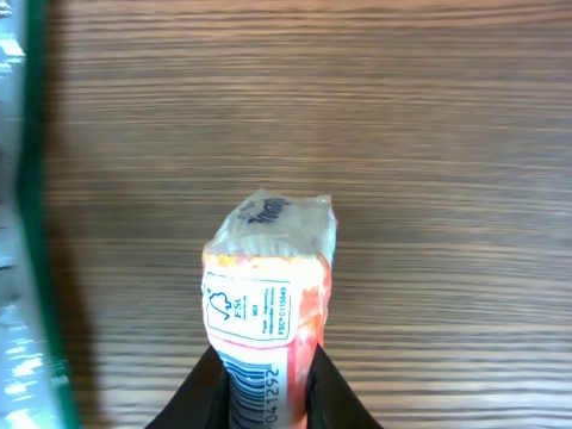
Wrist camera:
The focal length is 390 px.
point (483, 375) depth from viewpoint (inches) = 6.6
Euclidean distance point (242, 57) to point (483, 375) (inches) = 6.5
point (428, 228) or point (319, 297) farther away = point (428, 228)
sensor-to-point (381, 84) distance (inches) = 5.9
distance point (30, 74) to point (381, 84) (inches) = 5.3
